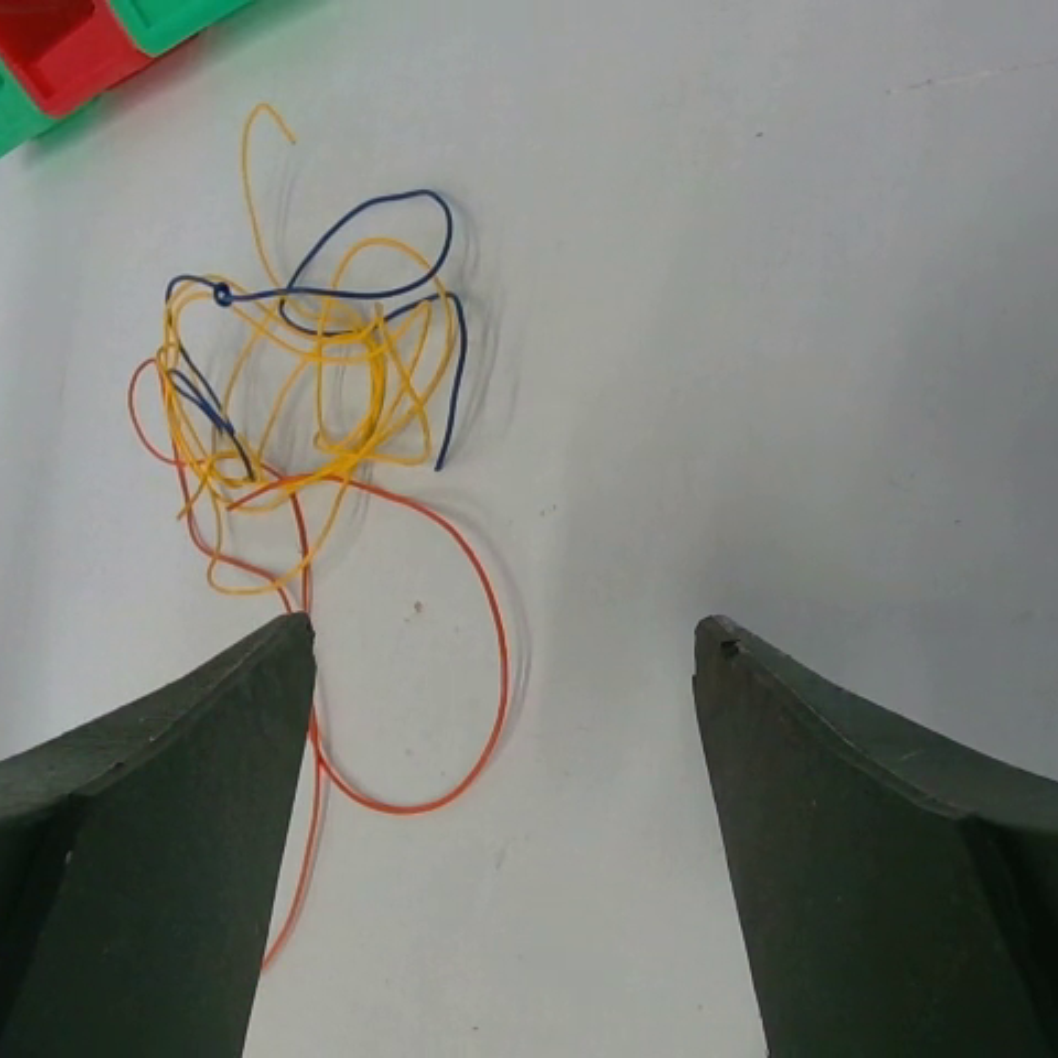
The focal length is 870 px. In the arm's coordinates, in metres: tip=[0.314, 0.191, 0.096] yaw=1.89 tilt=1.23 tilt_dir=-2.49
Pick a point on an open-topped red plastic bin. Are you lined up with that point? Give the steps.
Open-topped red plastic bin: at (69, 49)
Where the gripper would land if lowered vertically: (726, 654)
Offset right in the picture: about -0.315 m
Offset up in the picture: about 0.316 m
Picture right, in the arm's axes = (cos(yaw), sin(yaw)) = (cos(1.89), sin(1.89)) = (-0.314, 0.949)
Picture up, in the arm's axes = (-sin(yaw), cos(yaw)) = (-0.949, -0.314)
Move = offset right * picture right + offset up * picture up = -0.315 * (-0.314, 0.949) + 0.316 * (-0.949, -0.314) = (-0.201, -0.398) m
Target = tip + move = (0.314, 0.191) + (-0.201, -0.398) = (0.113, -0.207) m
Length of the move = sqrt((-0.201)^2 + (-0.398)^2) = 0.446 m
Lined up (within 0.02 m)? 0.446 >= 0.02, so no
